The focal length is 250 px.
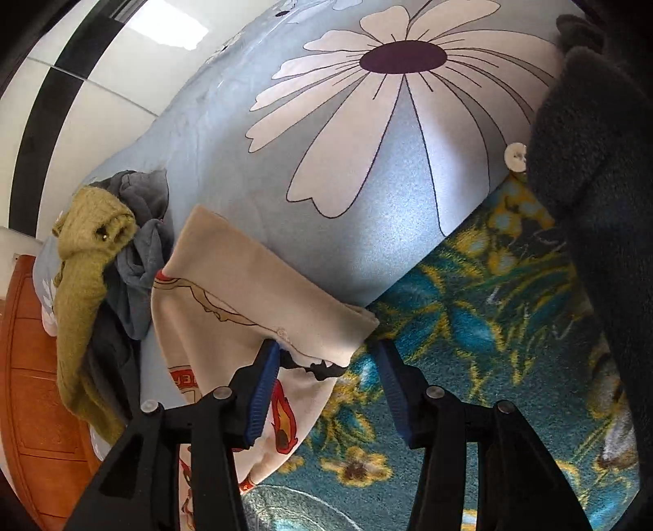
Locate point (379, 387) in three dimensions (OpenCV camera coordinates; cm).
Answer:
(2.7, 5.3, 11.6)

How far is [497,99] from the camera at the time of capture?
0.064 metres

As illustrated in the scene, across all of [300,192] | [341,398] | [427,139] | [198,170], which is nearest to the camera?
[427,139]

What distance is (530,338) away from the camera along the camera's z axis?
0.264 ft

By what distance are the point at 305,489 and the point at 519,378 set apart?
0.470ft

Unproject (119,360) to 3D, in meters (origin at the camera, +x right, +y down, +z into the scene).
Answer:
(-0.207, 0.080, 0.180)

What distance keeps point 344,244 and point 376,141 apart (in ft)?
0.146

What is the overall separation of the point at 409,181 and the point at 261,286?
74 millimetres

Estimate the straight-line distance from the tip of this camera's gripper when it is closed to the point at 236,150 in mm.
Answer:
145

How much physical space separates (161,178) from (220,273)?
0.242 meters

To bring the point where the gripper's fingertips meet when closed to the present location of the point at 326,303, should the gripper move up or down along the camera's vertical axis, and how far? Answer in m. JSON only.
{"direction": "up", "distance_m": 0.027}

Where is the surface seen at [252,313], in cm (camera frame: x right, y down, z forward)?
(-3.3, 1.4, 11.0)

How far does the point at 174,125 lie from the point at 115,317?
1.624 ft

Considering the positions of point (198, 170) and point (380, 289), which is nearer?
point (380, 289)

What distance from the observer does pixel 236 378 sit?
84mm

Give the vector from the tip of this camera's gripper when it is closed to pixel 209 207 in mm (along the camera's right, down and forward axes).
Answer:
(-81, -88, 25)

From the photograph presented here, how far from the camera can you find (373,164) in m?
0.089

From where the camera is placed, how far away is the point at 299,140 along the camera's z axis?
0.367 feet

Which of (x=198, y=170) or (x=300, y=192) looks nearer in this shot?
(x=300, y=192)

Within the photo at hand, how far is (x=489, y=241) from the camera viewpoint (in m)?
0.099

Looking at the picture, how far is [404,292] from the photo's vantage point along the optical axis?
0.118 meters

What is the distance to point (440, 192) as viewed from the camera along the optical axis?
8.7cm

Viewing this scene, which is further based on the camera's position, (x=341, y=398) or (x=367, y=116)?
(x=341, y=398)

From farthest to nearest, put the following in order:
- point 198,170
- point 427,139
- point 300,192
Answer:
point 198,170 > point 300,192 > point 427,139

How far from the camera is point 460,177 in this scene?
8.4cm

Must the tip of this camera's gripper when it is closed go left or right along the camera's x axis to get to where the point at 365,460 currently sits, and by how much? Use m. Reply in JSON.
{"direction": "right", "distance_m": 0.020}

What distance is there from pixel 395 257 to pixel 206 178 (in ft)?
0.515
